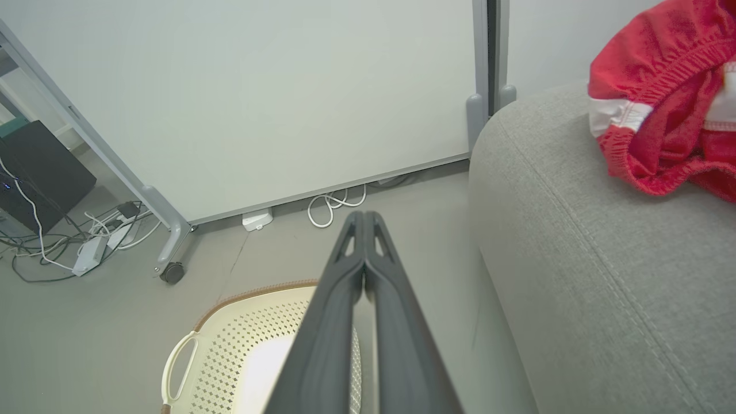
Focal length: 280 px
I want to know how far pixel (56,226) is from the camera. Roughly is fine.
137 cm

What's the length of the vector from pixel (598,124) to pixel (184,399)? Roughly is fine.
64 cm

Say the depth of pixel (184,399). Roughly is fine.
42 cm

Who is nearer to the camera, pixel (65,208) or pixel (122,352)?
pixel (122,352)

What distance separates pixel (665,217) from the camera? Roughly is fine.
19 cm

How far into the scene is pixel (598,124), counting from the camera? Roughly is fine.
23 cm

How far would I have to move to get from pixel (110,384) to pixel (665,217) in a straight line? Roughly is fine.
101 cm

